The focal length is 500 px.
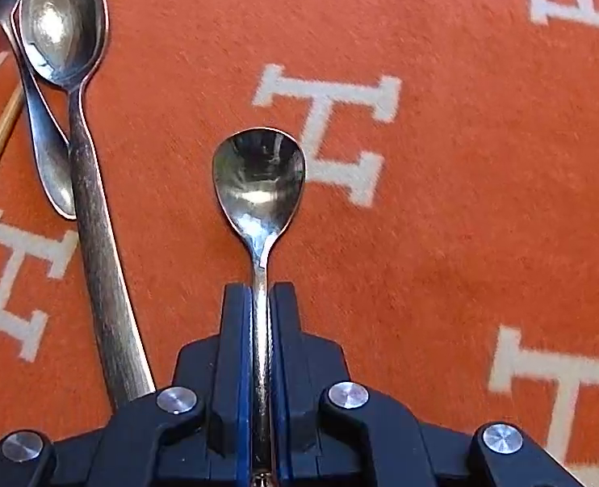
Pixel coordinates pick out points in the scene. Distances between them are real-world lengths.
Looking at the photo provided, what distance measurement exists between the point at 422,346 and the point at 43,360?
0.370 ft

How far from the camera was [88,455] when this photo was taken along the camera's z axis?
0.237 feet

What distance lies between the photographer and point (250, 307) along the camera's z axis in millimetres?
114

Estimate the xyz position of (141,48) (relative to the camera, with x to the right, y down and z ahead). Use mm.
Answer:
(-60, -74, 173)

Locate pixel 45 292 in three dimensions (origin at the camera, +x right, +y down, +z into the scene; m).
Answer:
(-0.082, 0.018, 0.146)

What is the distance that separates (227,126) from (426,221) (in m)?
0.070

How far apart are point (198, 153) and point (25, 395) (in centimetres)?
9.7

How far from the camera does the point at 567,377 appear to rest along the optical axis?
11.6 cm

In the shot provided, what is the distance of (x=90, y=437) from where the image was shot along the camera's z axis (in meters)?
0.076

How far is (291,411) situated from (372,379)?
47 millimetres

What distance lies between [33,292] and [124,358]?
4.4 cm

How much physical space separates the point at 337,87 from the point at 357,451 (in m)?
0.113

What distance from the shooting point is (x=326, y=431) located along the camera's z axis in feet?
0.272

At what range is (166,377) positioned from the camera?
132mm

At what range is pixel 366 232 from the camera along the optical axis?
137 mm

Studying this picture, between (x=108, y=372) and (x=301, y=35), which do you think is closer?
(x=108, y=372)

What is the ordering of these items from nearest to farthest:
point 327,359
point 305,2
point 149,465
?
point 149,465, point 327,359, point 305,2

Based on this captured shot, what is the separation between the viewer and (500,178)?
0.445ft

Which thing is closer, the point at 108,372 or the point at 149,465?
the point at 149,465

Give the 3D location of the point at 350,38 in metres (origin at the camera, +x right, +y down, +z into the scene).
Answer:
(0.019, -0.069, 0.159)

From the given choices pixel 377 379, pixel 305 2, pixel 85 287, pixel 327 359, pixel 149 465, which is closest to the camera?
pixel 149 465

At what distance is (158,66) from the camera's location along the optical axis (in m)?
0.168

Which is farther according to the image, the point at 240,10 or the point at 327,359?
the point at 240,10
